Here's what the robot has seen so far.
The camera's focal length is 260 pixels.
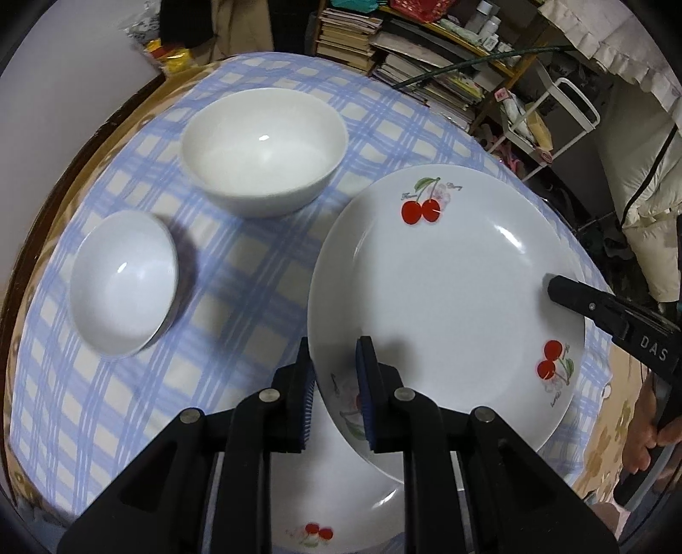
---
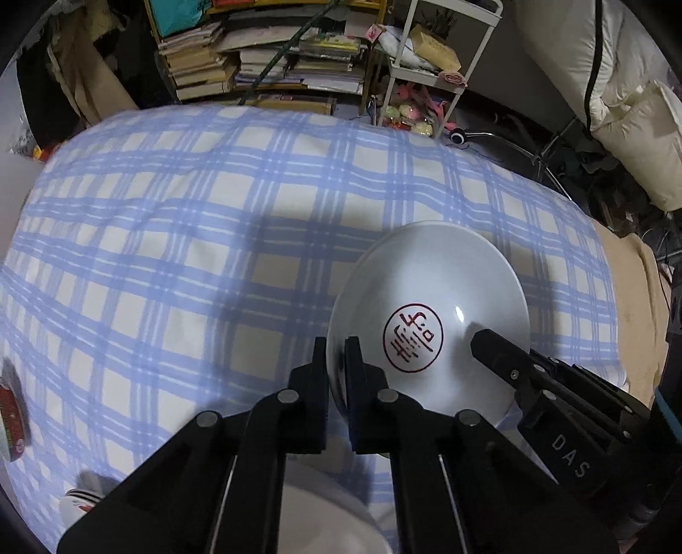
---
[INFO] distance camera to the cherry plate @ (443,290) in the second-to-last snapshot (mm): 152
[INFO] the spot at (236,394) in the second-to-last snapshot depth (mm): 184
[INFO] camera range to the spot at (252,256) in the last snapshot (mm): 167
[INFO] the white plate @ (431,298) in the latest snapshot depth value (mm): 152
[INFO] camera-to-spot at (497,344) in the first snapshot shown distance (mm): 148
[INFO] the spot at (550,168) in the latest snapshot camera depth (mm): 665
